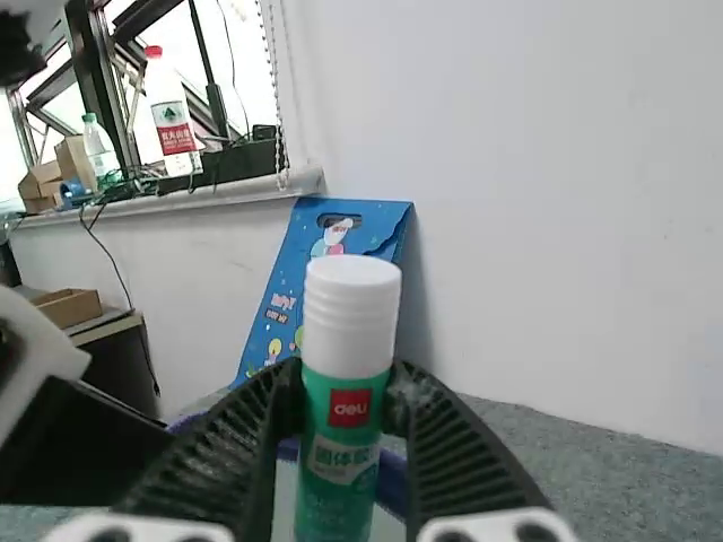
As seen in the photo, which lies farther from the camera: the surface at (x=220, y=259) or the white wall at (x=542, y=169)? The surface at (x=220, y=259) lies farther out.
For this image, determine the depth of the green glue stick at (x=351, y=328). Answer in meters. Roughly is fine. About 0.11 m.
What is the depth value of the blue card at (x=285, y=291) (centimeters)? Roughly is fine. Approximately 61 cm.
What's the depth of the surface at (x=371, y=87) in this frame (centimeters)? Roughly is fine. The depth is 54 cm.
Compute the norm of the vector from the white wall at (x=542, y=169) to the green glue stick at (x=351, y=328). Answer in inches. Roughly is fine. approx 15 in
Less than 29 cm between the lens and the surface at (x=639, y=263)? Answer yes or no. No.
